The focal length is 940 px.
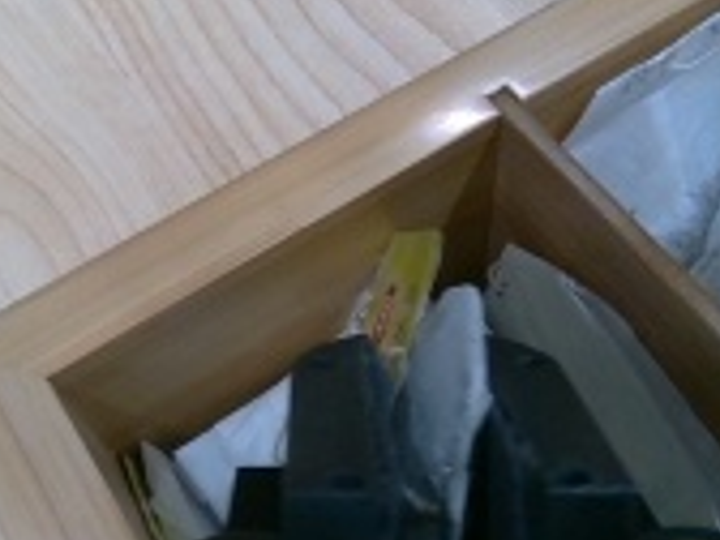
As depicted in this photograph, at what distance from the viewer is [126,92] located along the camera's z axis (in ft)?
0.750

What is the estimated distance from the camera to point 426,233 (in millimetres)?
125

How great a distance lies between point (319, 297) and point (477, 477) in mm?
42

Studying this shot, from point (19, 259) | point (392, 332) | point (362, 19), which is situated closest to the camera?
point (392, 332)

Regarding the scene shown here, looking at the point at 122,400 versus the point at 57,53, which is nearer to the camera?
the point at 122,400

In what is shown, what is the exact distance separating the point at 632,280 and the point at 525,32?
0.038 metres

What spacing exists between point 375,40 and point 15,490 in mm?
159

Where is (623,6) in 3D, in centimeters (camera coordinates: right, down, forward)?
(3.6, -3.6, 13.1)

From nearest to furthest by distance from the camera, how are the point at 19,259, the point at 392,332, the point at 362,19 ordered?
the point at 392,332 → the point at 19,259 → the point at 362,19

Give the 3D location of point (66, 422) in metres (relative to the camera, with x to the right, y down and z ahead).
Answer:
(-0.033, 0.017, 0.104)

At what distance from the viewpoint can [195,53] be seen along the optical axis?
0.766ft

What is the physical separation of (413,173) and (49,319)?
0.049 metres

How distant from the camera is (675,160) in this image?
144 millimetres

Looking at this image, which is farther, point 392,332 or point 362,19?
point 362,19

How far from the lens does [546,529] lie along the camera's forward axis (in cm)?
7.3

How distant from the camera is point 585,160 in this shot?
0.136 meters

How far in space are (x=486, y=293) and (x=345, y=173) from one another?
2.6cm

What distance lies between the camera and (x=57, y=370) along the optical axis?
0.352 ft

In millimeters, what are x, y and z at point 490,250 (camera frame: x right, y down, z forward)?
(18, -3, 134)

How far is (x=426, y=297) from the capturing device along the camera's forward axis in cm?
12.1

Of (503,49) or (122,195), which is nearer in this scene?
(503,49)

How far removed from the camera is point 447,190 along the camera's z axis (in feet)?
0.420

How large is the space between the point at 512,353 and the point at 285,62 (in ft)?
0.486
